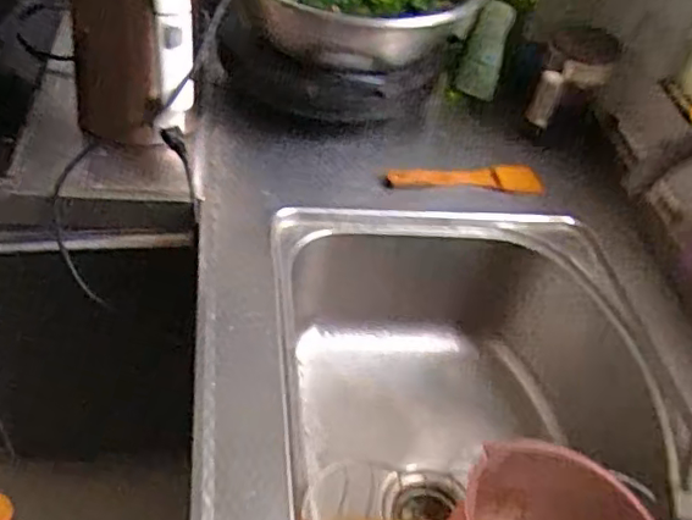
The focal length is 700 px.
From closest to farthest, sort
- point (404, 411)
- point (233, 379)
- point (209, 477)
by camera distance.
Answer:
point (209, 477) < point (233, 379) < point (404, 411)

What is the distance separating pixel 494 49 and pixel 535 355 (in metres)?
0.433

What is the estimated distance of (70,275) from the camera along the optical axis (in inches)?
33.61

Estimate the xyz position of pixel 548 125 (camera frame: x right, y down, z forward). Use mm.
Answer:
(269, -185, 995)

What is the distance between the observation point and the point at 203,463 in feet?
1.958

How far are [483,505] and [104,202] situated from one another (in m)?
0.523

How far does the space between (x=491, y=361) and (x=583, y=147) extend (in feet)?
1.043

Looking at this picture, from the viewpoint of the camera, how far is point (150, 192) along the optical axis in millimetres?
816

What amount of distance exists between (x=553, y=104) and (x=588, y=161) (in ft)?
0.312

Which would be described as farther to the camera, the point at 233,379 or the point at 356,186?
the point at 356,186

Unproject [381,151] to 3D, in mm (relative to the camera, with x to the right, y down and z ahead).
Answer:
(44, -145, 944)

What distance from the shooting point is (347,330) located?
38.07 inches

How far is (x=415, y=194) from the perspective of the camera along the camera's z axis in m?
0.896

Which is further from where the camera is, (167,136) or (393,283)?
(393,283)

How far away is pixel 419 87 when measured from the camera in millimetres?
955

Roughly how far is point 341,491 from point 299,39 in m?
0.519

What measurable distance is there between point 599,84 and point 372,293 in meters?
0.403

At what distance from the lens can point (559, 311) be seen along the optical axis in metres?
0.907

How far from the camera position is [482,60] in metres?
1.054

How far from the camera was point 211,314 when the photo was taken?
711 millimetres

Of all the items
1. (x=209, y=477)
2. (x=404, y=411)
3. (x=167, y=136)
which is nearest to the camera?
(x=209, y=477)

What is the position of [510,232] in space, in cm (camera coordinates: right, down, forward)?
(19.8, -3.6, 90.5)
